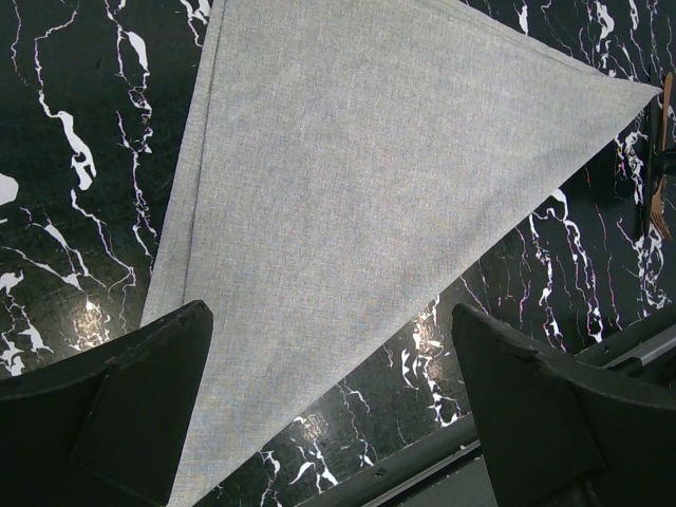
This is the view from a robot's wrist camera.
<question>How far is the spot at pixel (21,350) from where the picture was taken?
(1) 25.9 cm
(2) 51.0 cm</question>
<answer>(1) 25.9 cm</answer>
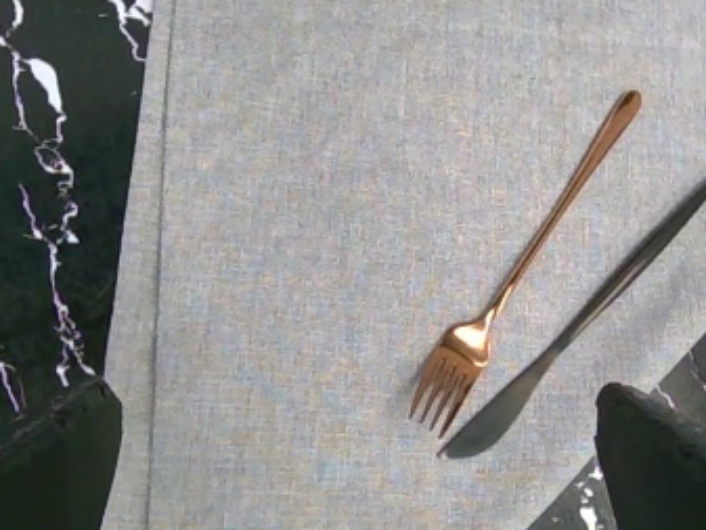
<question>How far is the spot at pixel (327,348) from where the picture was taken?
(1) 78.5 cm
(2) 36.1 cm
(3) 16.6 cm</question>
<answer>(2) 36.1 cm</answer>
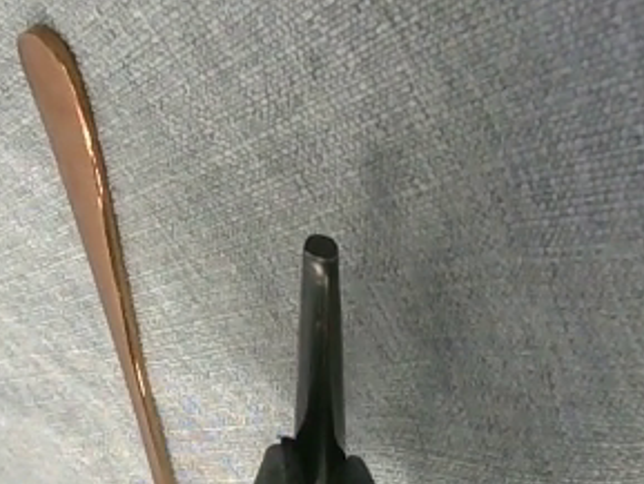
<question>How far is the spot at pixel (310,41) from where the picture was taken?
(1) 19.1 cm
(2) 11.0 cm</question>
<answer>(2) 11.0 cm</answer>
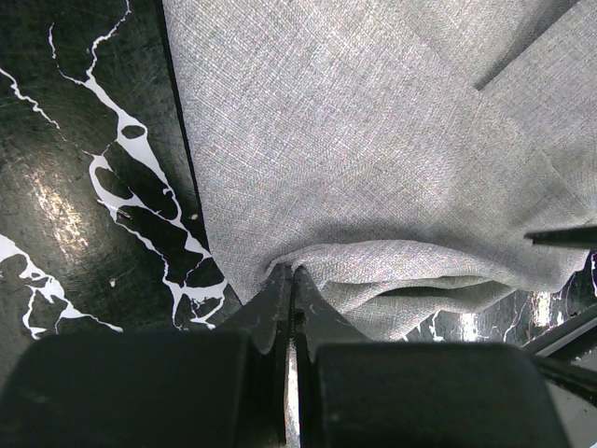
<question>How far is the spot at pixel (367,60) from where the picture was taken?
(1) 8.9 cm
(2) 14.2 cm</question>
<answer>(2) 14.2 cm</answer>
